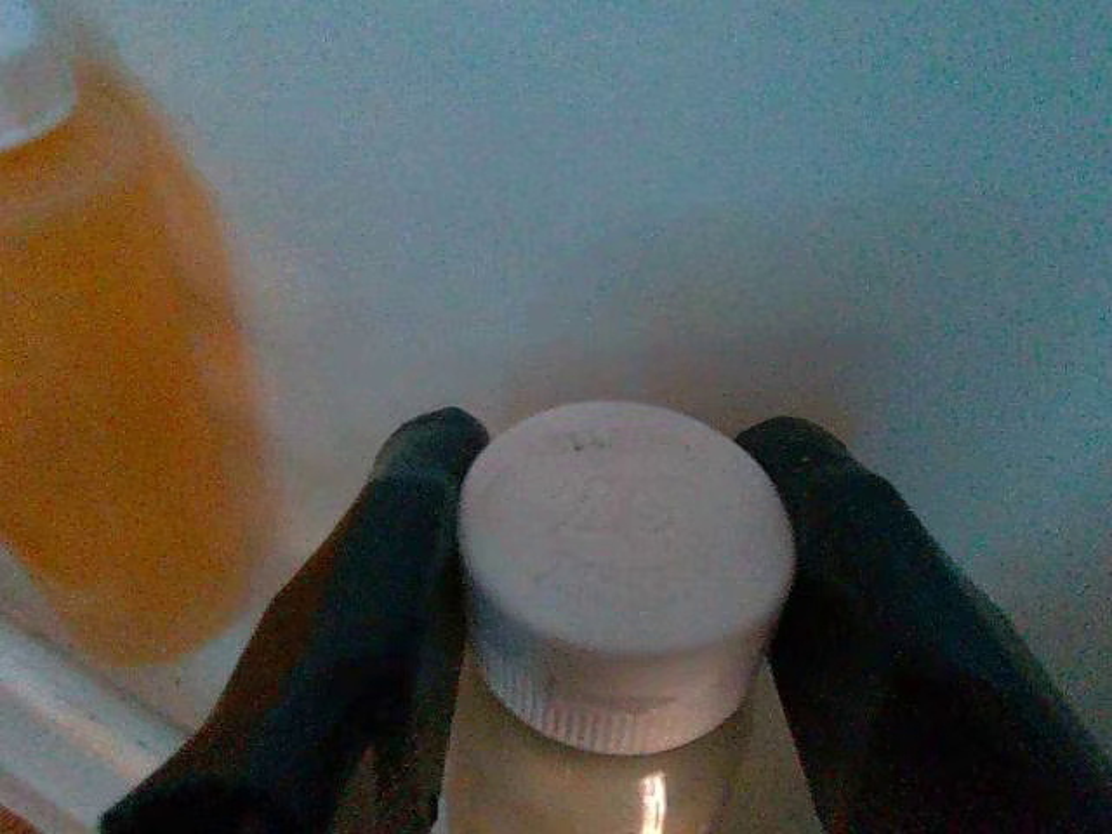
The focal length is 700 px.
To fit around the white cap, the fingers should spread 3.2 cm.
The camera is separated from the white cap by 7.2 cm.
